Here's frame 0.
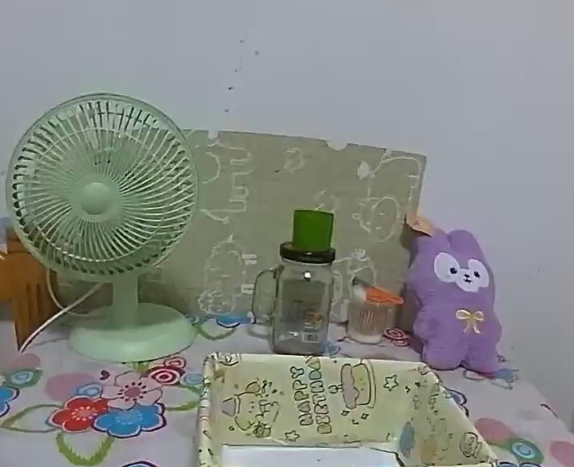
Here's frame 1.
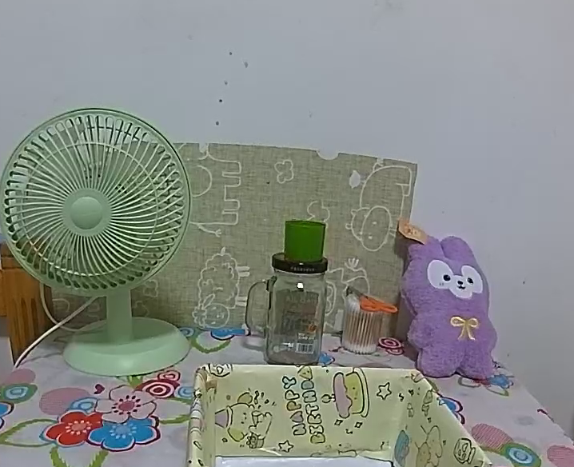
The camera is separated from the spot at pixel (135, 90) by 693 millimeters.
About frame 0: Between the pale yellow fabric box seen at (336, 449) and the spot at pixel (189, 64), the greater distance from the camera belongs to the spot at pixel (189, 64).
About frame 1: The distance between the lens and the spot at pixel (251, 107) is 714 millimeters.
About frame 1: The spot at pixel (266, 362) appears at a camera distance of 638 millimeters.
